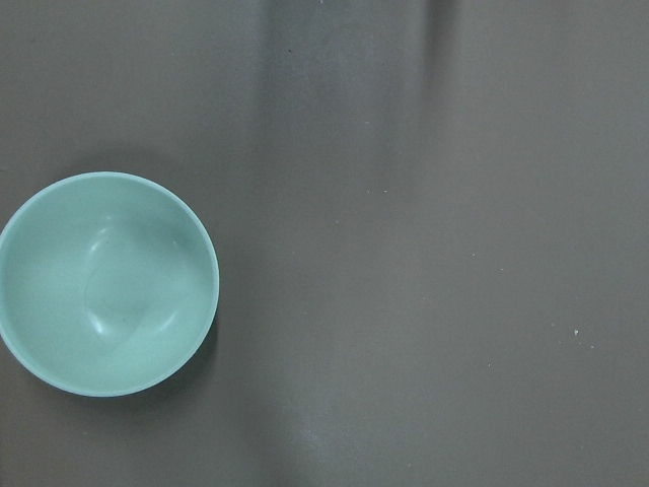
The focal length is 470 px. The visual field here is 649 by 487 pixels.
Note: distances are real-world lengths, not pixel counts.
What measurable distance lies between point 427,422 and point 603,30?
1.088 ft

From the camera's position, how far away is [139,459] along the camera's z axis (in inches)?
13.15

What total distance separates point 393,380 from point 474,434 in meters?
0.074

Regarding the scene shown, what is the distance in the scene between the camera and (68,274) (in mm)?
320

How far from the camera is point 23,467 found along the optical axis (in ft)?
1.076

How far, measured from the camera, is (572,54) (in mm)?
362

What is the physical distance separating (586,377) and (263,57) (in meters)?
0.345

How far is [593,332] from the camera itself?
0.361 m

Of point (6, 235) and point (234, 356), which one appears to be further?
point (234, 356)

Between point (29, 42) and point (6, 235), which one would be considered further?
point (29, 42)

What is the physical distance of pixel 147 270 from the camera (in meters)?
0.332

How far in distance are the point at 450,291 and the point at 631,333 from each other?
147 mm

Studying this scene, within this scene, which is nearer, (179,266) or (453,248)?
(179,266)

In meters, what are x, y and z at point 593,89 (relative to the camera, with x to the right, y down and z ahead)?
(0.208, -0.118, 0.363)

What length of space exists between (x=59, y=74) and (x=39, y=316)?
0.170m

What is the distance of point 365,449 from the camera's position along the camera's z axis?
347 mm

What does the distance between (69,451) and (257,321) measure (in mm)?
160

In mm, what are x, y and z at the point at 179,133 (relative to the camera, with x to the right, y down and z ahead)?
(-106, -79, 340)

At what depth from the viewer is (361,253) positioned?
348 millimetres

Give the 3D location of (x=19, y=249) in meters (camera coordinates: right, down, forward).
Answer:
(-0.189, 0.004, 0.289)

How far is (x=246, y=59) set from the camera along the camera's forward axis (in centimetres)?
34.4
